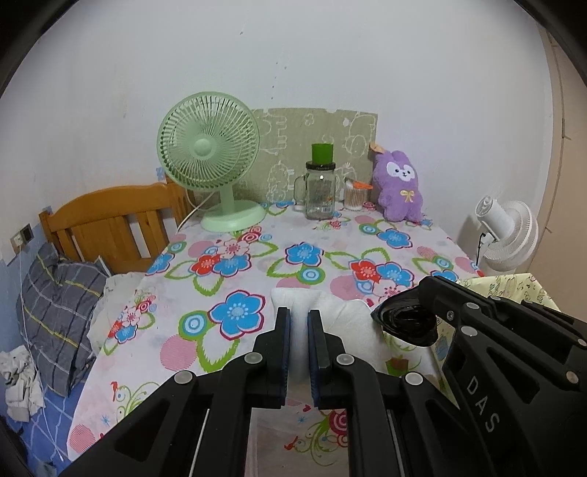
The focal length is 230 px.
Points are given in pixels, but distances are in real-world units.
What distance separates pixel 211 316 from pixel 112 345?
175 millimetres

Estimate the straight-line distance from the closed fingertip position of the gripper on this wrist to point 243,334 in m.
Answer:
0.18

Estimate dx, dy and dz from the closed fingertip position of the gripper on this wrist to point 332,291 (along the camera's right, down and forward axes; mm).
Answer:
(56, 20, 216)

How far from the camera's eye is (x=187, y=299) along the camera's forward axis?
1.092 ft

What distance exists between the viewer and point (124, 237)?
26.43 inches

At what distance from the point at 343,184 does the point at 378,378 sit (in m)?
0.65

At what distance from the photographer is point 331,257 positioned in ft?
1.40

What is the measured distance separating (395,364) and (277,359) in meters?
0.22

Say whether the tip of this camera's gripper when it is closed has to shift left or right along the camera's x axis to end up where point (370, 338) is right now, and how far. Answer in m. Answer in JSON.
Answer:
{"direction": "right", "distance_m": 0.050}

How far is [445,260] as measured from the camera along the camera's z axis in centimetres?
40.9

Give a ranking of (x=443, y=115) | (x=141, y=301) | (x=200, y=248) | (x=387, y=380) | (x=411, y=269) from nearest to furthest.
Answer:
(x=387, y=380), (x=141, y=301), (x=411, y=269), (x=200, y=248), (x=443, y=115)

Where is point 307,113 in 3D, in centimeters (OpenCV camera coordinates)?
(3.2, -39.6, 53.6)

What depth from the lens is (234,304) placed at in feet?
1.07

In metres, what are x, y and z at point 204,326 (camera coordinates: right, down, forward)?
(-0.129, 0.097, 0.290)

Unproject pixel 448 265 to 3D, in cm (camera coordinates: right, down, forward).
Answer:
(31.9, 1.8, 39.5)

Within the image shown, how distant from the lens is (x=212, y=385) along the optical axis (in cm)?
6.8

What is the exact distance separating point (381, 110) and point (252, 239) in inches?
20.47

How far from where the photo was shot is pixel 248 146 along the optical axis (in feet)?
1.32

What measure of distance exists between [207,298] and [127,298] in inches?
11.92

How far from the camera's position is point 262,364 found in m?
0.08

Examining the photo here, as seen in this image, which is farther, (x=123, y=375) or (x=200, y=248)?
(x=200, y=248)

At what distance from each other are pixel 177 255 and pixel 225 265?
0.13 metres

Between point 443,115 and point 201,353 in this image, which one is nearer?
point 201,353

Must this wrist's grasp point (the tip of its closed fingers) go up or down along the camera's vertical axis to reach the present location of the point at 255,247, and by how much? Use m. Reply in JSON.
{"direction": "up", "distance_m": 0.053}

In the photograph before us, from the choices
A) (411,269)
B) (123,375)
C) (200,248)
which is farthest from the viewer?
(200,248)

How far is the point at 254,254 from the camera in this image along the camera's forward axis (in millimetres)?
439

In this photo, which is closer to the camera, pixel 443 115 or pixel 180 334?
pixel 180 334
